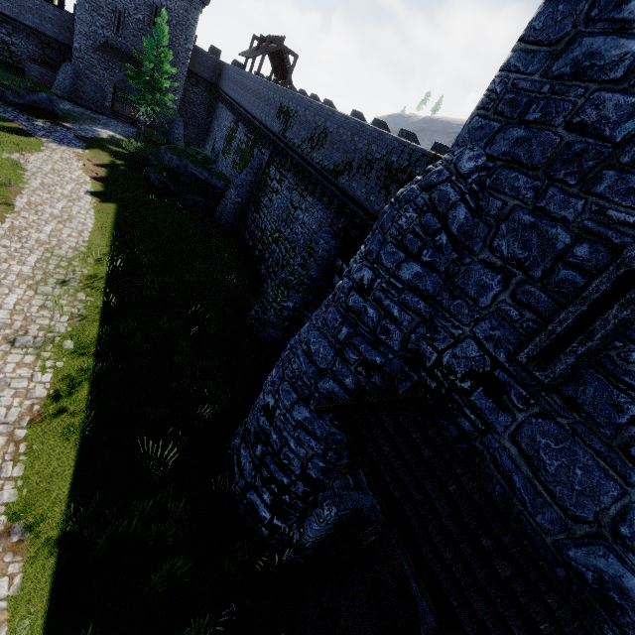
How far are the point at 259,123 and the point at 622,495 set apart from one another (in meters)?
27.7

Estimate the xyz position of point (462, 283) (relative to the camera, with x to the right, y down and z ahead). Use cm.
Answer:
(256, -60, 559)

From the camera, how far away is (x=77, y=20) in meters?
30.2

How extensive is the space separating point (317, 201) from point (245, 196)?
10.2m

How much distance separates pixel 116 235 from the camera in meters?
16.8

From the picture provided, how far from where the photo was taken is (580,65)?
457cm

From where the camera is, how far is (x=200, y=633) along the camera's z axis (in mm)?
6734

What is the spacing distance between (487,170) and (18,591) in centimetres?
1140

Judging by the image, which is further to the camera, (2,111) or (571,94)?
(2,111)

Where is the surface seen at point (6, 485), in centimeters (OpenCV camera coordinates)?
(-675, 365, 689)

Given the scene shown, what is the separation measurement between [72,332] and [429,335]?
11425mm

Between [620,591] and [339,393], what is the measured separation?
4.74 m

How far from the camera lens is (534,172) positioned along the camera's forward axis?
4879 millimetres

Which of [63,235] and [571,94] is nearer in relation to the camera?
[571,94]

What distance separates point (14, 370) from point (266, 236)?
14765mm

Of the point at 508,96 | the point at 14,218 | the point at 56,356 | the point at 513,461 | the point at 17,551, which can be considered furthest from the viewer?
the point at 14,218

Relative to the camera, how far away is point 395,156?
36.9ft

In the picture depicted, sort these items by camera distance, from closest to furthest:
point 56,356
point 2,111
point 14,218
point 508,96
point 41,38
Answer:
point 508,96
point 56,356
point 14,218
point 2,111
point 41,38

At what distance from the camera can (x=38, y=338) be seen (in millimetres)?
10016

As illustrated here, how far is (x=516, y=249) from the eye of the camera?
4.93 m

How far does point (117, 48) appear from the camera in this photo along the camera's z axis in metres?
32.2

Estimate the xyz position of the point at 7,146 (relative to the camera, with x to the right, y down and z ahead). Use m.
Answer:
(-18.34, -10.12, 18.78)

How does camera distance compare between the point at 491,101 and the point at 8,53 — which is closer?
the point at 491,101
